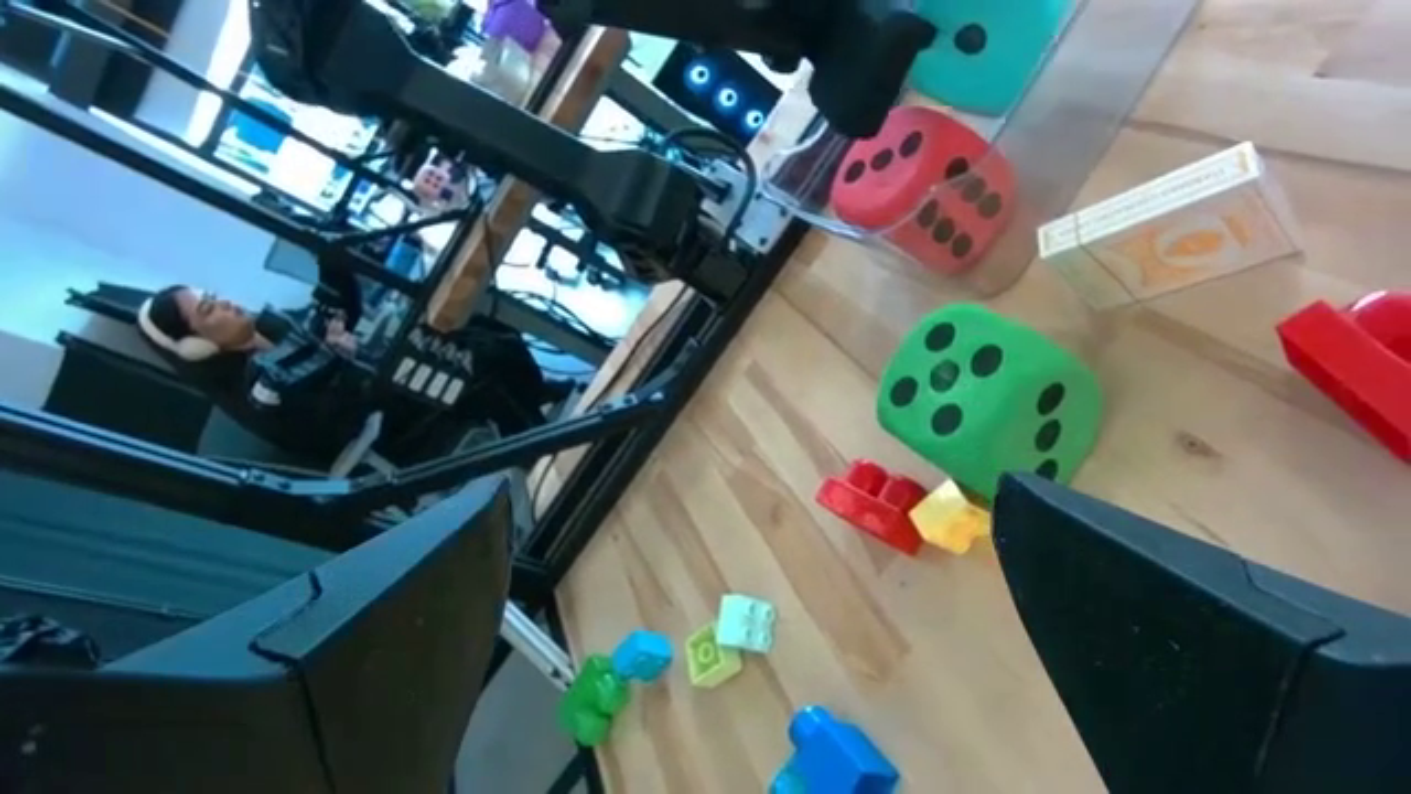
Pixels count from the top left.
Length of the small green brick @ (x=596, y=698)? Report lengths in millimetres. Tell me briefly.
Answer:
From one end to the other, the small green brick @ (x=596, y=698) is roughly 63 millimetres.
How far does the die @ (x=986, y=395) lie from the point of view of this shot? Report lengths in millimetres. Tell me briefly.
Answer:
The estimated depth of the die @ (x=986, y=395) from the camera is 332 millimetres.
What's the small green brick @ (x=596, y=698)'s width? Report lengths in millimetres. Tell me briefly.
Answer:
The small green brick @ (x=596, y=698) has a width of 44 millimetres.
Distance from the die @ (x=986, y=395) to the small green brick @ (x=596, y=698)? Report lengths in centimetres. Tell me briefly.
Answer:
The Euclidean distance from the small green brick @ (x=596, y=698) to the die @ (x=986, y=395) measures 41 centimetres.
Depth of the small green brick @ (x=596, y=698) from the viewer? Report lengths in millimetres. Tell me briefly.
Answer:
The distance from the camera to the small green brick @ (x=596, y=698) is 574 millimetres.
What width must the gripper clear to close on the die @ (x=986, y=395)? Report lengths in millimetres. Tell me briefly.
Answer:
A gripper closing on the die @ (x=986, y=395) needs an opening of about 105 millimetres.
